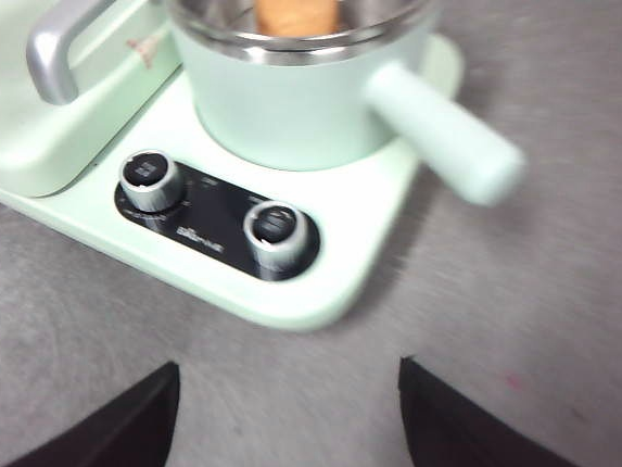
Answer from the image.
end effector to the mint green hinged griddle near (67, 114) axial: 8.0 in.
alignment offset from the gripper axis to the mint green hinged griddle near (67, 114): 5.2 in left, 1.8 in up.
